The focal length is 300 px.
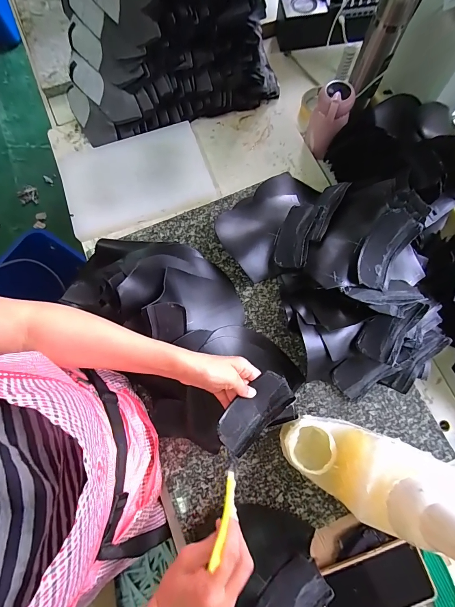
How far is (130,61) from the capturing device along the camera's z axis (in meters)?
0.594

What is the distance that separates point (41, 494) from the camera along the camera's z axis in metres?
0.203

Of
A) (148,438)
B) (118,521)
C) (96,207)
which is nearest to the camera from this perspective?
(118,521)

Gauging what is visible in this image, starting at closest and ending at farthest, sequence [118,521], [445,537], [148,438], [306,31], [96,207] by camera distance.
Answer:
[445,537] < [118,521] < [148,438] < [96,207] < [306,31]

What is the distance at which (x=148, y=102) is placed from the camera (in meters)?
0.663

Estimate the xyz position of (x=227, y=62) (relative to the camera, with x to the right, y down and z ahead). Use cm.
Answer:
(0.0, -51.7, 64.8)

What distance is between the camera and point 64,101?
771 mm

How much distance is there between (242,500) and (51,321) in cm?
39.1

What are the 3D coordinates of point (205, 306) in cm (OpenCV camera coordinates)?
(-3.9, 0.6, 53.6)

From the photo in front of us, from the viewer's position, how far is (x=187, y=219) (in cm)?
61.4

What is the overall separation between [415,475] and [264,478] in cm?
21.8

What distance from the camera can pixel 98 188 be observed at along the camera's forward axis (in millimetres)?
619

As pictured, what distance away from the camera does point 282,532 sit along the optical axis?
46.7 cm

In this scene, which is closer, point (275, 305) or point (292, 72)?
point (275, 305)

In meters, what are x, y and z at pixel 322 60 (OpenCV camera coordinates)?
(0.249, -0.638, 0.794)

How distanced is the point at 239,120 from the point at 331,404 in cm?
65.0

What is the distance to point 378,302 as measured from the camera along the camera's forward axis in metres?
0.470

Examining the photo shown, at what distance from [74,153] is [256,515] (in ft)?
2.610

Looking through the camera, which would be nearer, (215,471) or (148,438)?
(148,438)

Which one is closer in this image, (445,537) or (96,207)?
(445,537)

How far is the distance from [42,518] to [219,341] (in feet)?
1.136

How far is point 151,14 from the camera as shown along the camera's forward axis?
516 millimetres

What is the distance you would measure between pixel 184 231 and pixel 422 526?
559 millimetres
